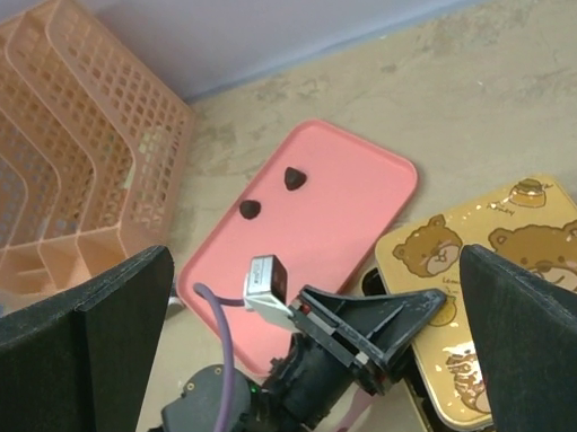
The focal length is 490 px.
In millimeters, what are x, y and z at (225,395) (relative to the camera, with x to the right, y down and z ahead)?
(-42, 120, 333)

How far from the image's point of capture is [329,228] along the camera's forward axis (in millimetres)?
604

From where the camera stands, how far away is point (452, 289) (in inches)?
16.87

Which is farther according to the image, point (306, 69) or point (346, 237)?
point (306, 69)

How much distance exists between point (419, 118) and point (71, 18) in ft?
1.55

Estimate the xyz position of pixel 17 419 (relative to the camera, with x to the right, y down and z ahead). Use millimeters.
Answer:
(-41, 31, 77)

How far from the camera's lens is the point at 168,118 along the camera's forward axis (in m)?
0.79

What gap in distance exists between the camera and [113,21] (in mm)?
763

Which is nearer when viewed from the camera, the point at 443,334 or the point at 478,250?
the point at 478,250

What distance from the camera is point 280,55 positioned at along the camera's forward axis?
79.6 centimetres

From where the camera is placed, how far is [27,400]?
8.0 centimetres

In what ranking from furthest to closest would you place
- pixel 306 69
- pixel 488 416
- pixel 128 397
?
pixel 306 69 > pixel 488 416 > pixel 128 397

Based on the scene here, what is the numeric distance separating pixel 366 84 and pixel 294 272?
288mm

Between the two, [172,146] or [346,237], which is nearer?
[346,237]

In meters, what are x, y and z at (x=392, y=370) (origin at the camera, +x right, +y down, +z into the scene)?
(0.087, 0.129, 0.406)

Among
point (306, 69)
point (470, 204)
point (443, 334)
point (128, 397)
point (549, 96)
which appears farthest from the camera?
point (306, 69)

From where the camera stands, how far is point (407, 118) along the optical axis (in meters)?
0.62

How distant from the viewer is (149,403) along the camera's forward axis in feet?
2.05

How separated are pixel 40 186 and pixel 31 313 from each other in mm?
891

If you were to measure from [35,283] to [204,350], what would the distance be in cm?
34.0

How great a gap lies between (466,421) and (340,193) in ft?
1.06

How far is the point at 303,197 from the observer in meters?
0.65

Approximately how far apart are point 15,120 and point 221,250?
1.301 feet
